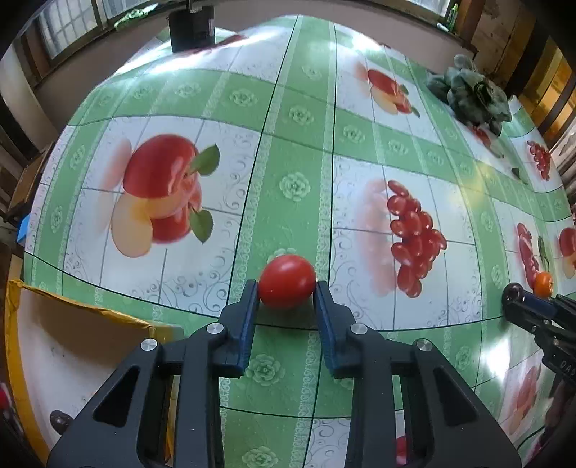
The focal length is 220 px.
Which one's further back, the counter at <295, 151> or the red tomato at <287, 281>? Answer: Of the two, the counter at <295, 151> and the red tomato at <287, 281>, the farther is the counter.
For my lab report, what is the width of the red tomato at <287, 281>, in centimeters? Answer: To grasp the red tomato at <287, 281>, the gripper must open about 3.0 centimeters.
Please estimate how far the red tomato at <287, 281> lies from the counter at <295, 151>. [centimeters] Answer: Straight-line distance, the red tomato at <287, 281> to the counter at <295, 151>: 10.4 centimeters.
